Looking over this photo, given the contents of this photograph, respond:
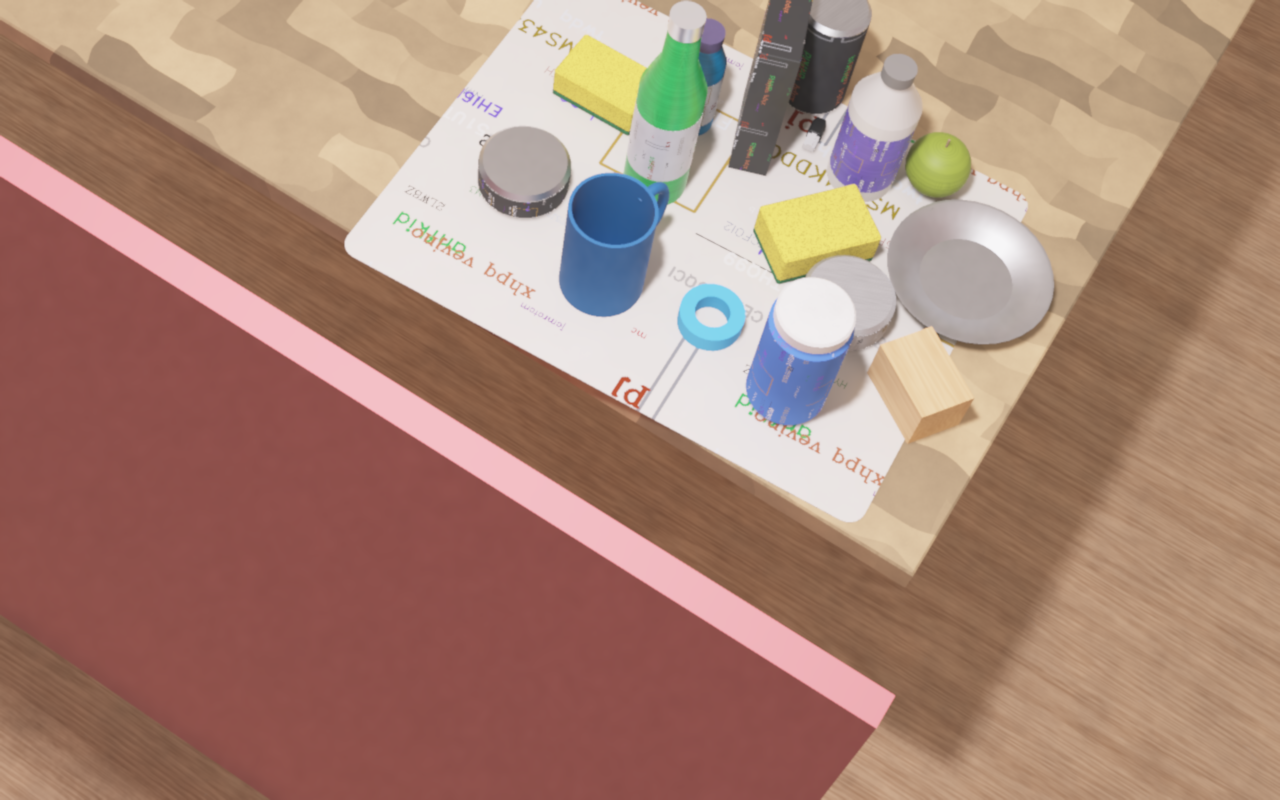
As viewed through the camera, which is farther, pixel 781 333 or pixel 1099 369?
pixel 1099 369

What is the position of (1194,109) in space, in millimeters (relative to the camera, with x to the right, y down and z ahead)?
(827, -433, 2523)

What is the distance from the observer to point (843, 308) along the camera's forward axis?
1.377 meters

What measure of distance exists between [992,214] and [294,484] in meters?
0.812

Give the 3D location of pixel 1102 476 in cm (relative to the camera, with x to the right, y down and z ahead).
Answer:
(60.3, 10.0, 220.8)

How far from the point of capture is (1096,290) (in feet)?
7.701

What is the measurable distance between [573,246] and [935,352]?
328 mm

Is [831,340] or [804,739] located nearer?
[804,739]

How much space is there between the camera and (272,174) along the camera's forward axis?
5.061ft

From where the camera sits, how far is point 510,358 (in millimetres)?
2192

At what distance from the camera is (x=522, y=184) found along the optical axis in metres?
1.525

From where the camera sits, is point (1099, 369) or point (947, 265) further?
point (1099, 369)

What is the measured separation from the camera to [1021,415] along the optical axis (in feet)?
7.343

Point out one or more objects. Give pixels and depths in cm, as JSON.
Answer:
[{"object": "block", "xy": [920, 384], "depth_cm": 145.5}]

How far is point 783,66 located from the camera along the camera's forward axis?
1465 mm

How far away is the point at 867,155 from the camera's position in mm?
1540

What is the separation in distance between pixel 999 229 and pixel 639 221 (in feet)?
1.161

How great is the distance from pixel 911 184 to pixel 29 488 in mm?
837
